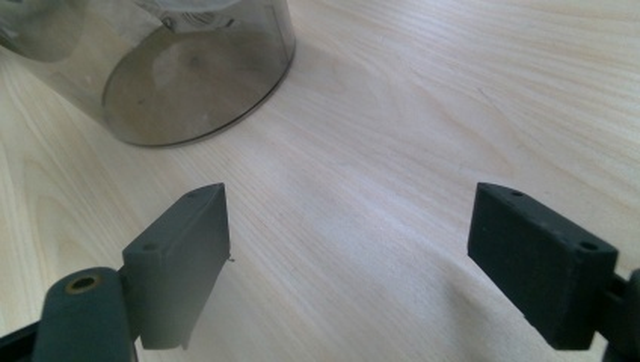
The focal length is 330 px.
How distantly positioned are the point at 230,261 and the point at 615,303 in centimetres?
12.8

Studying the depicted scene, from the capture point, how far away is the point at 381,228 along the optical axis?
14.0 centimetres

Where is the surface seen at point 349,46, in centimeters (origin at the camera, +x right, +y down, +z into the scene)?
(1.9, -8.4, 20.5)

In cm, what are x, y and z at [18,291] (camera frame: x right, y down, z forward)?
(-14.8, 5.5, 16.1)

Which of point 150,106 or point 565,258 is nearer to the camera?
point 565,258

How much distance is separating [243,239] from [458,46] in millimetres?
158

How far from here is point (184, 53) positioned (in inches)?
6.26

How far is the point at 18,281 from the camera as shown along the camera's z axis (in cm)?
16.4

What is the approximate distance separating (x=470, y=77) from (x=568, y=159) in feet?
0.205

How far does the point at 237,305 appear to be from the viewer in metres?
0.135

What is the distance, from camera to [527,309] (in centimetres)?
7.6

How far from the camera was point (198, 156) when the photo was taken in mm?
183

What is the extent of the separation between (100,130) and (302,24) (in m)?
0.152

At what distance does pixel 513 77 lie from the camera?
0.166 metres

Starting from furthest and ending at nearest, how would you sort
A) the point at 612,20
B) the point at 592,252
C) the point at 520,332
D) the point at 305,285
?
1. the point at 612,20
2. the point at 305,285
3. the point at 520,332
4. the point at 592,252

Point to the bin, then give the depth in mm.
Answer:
(189, 83), 170 mm

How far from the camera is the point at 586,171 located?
5.28 inches
